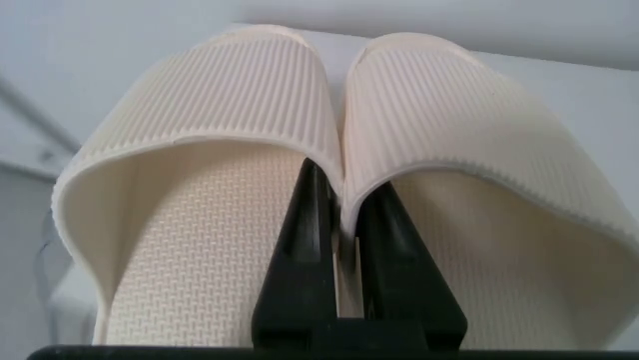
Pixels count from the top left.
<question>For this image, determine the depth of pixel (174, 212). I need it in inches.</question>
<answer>8.3 inches</answer>
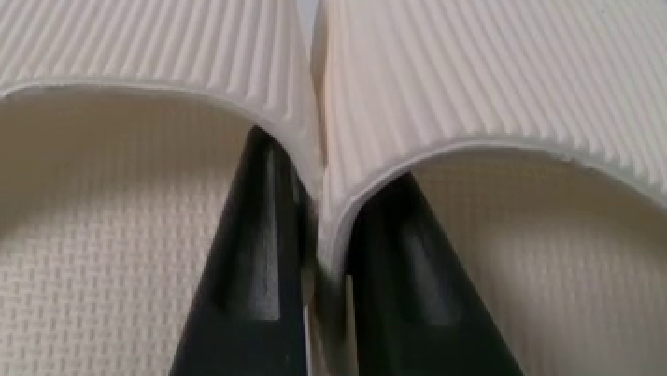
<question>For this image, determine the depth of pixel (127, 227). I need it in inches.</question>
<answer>8.2 inches</answer>
